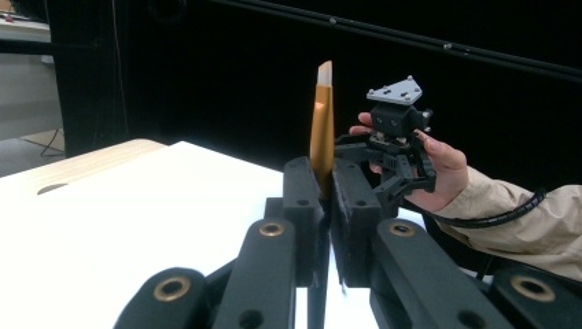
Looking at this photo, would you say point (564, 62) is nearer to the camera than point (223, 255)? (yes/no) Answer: No
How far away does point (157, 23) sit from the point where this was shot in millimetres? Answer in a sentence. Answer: I'd say 1350 millimeters.
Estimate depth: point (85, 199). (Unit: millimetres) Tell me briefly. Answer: Depth: 374 millimeters.
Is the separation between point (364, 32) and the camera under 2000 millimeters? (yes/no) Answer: Yes
